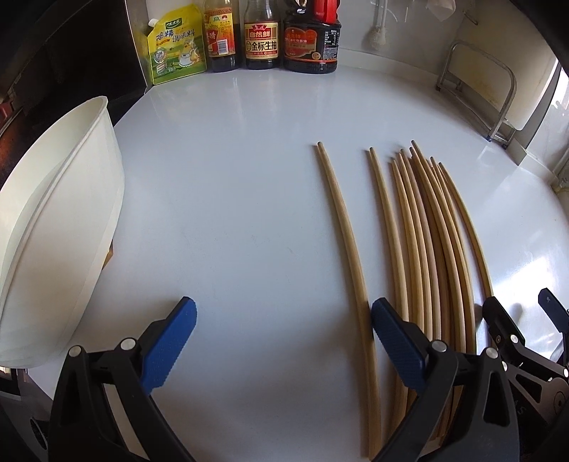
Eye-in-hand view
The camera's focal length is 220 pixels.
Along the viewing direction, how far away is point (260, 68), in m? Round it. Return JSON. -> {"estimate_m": 0.31}
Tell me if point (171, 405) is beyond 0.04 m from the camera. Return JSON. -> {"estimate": true}
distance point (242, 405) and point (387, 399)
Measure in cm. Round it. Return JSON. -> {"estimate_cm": 8}
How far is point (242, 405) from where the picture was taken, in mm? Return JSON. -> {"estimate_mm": 88}
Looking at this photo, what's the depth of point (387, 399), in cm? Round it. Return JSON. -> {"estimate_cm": 9}
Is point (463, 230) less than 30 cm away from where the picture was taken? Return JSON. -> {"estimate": true}
